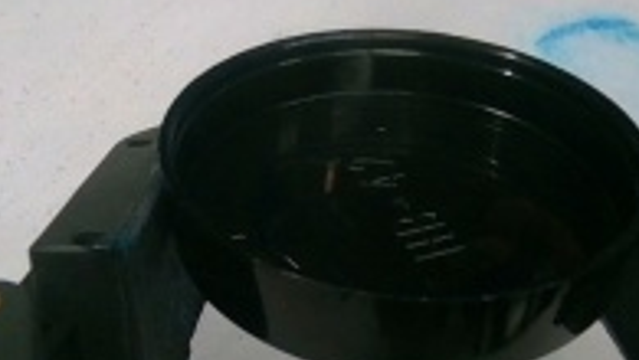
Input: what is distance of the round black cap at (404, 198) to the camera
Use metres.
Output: 0.099 metres.
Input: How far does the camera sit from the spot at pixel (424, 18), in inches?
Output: 7.2 inches.
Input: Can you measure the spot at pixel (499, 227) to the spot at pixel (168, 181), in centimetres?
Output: 4.5 centimetres.
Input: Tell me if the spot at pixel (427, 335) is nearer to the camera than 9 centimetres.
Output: Yes.
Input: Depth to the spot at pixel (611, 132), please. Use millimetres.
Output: 96 millimetres.
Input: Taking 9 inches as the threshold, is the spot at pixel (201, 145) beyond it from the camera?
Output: No.
